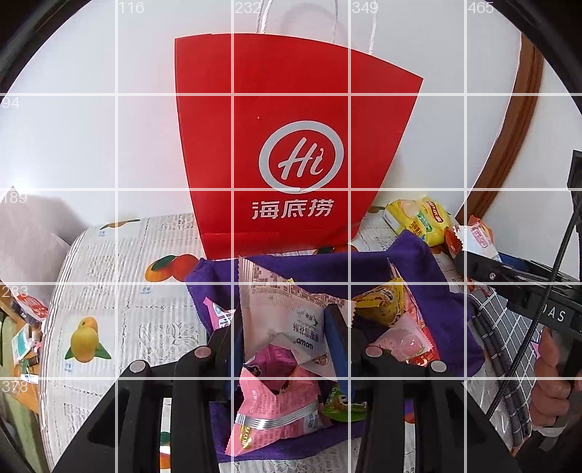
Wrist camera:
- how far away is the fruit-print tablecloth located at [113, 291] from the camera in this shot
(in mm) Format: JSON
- {"estimate_mm": 237}
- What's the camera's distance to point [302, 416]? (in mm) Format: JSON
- {"estimate_mm": 150}
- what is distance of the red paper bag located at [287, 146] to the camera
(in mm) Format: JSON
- {"estimate_mm": 185}
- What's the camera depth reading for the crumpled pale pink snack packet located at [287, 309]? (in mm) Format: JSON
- {"estimate_mm": 110}
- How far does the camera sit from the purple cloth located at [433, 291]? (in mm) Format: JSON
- {"estimate_mm": 279}
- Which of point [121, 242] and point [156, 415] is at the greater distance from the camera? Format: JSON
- {"estimate": "point [121, 242]"}
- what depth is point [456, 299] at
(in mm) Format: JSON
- {"estimate_mm": 253}
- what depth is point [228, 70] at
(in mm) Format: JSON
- {"estimate_mm": 119}
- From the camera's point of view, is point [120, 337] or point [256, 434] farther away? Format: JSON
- {"estimate": "point [120, 337]"}
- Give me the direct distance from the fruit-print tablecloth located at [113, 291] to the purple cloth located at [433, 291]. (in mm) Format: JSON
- {"estimate_mm": 462}
